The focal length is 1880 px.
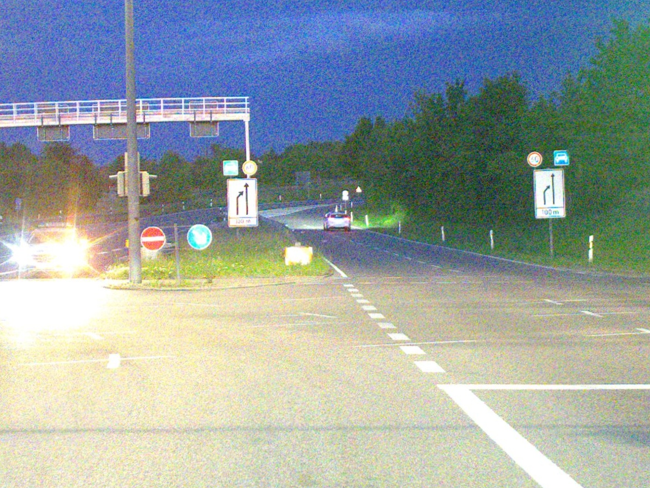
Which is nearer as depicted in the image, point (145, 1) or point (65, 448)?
point (65, 448)

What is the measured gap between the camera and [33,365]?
21.3m

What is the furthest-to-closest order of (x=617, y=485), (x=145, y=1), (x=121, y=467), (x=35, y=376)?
(x=145, y=1)
(x=35, y=376)
(x=121, y=467)
(x=617, y=485)

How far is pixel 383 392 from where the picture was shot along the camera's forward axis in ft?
58.2

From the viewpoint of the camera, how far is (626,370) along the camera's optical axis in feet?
67.6

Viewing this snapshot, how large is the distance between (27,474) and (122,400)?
5115 mm

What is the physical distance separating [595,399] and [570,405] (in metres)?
0.63

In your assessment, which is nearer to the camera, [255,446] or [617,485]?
[617,485]

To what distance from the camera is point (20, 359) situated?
22270 mm

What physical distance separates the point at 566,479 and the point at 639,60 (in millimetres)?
65158

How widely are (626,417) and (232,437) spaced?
347 centimetres

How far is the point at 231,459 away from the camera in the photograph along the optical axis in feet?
41.3

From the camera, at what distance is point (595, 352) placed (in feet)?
77.0

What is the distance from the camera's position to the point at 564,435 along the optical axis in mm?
14187

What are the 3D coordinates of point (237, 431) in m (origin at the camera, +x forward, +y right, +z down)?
(14.53, -0.67, 1.44)

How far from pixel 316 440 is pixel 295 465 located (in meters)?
1.43

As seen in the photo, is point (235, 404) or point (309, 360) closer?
point (235, 404)

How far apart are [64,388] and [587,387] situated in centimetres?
509

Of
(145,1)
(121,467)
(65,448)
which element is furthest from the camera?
(145,1)

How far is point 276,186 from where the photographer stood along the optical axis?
78.6 metres

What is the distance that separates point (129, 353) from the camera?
76.5ft

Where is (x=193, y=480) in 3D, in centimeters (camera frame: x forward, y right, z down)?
(1149, -80, 144)

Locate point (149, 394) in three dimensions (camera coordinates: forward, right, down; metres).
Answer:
(17.60, -1.65, 1.41)
